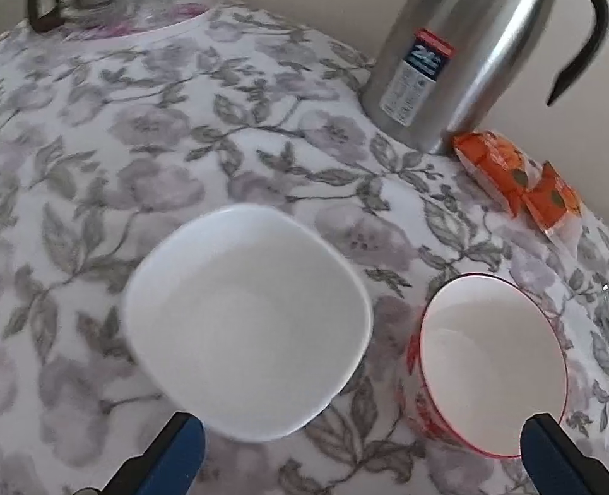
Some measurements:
What's the 3D distance the spot at column 414, row 256 to the spot at column 96, row 115? Round it. Say it as you would aloud.
Twelve inches
Give the depth of the spot at column 414, row 256 relative to the camera. Round it. Say it as you would aloud.
Twelve inches
Tell me if the spot at column 372, row 339 is beyond 20 inches from the camera. Answer yes or no.
No
how far between the spot at column 324, row 284 and the spot at column 519, row 174
Round it. Say it as you would aloud.
Ten inches
What distance is the spot at column 96, row 115 from the camera at? Round it. Say it as you would aloud.
Twelve inches
Along the viewing direction, how far away is the spot at column 519, row 174? Round it. Say it as you would aloud.
Thirteen inches
How far is it from the spot at column 278, row 206 over to the spot at column 372, row 339? Round it. Say it as you would aloud.
Five inches
Give me the range from the camera to the spot at column 324, row 284. Round it. Say it as you would aloud.
Eight inches
